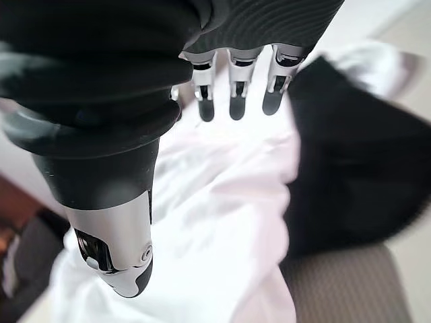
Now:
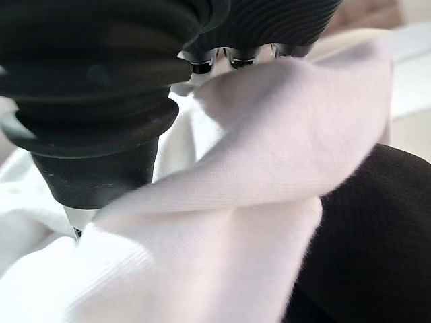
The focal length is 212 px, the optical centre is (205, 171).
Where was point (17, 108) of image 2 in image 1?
on the gripper
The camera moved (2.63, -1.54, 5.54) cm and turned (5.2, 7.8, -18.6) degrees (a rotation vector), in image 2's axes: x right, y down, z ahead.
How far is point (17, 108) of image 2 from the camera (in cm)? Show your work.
Match in image 1: it moves with the camera, so can't triangulate
Estimated depth ≈ 6.4 cm
